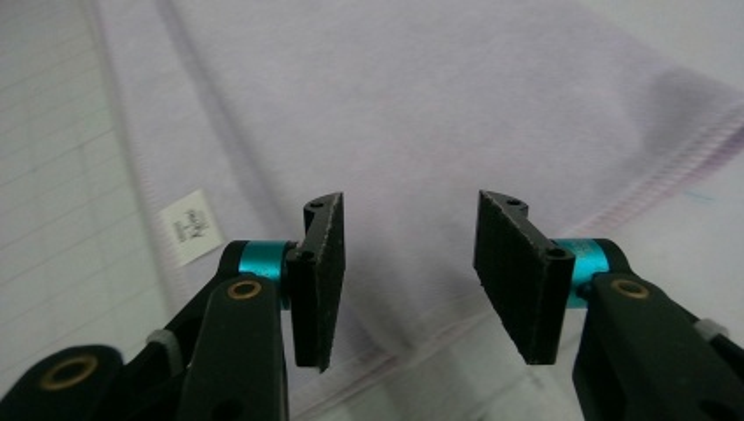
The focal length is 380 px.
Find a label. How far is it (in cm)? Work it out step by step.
Pixel: (192, 227)
Edge pixels: (167, 237), (213, 218)
Size in pixels = √((213 − 167)² + (237 − 218)²) = 50 px
Physical size ≈ 2.0 cm
Distance from the camera = focal length × physical size ÷ size in pixels = 380 × 2.0 ÷ 50 = 15.2 cm
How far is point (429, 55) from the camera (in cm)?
18.4
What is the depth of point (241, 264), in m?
0.08
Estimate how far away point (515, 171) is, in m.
0.15
